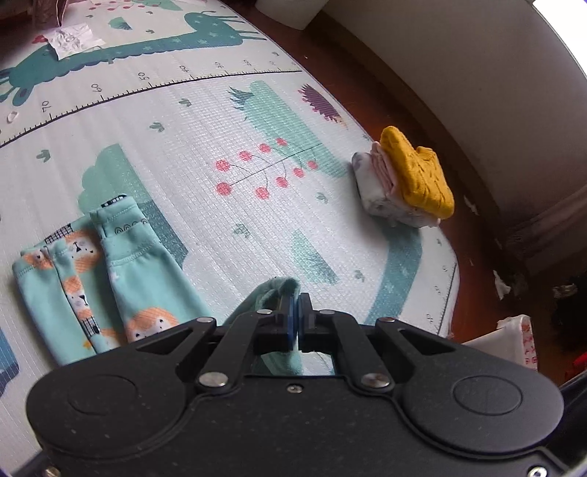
(1) Distance of pixel (239, 275) from the lens? Reply in plain English.
Solution: Looks like 34.6 cm.
(2) How far off is pixel (337, 136) from whoever took this picture? Reply in plain English.
Solution: It's 63.4 cm away.
(3) Is pixel (455, 146) at less than 200 cm from the camera? Yes or no?
Solution: yes
(4) Determine whether pixel (498, 213) or pixel (498, 94) is closer to the camera. Reply in plain English.
Solution: Going with pixel (498, 94).
(5) What's the depth to pixel (145, 326)? Reply in plain English.
Solution: Looks like 23.0 cm.
